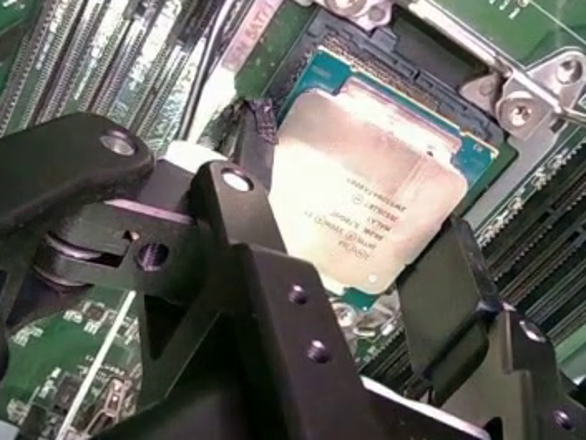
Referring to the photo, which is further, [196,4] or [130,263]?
[196,4]

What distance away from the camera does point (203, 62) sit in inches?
5.36

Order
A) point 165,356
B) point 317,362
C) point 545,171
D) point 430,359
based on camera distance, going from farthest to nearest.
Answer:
1. point 545,171
2. point 430,359
3. point 165,356
4. point 317,362

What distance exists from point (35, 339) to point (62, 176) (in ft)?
0.402

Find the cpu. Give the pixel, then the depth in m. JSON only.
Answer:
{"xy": [369, 188], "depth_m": 0.149}

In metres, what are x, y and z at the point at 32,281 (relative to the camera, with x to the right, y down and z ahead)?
(-0.041, 0.010, 0.104)

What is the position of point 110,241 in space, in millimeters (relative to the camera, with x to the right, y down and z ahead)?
(-29, 4, 106)

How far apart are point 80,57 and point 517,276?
0.122 m

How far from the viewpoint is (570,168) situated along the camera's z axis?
160 mm

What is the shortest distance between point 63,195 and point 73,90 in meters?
0.068

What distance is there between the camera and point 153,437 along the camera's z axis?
0.067m

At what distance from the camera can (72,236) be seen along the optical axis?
0.103 metres

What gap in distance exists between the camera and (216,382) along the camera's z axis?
0.078 meters

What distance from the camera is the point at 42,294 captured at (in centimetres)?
10.4

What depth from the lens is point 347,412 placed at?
0.239 ft

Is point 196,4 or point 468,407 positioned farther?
point 196,4

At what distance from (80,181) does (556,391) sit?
80 mm

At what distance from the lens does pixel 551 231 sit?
6.57 inches
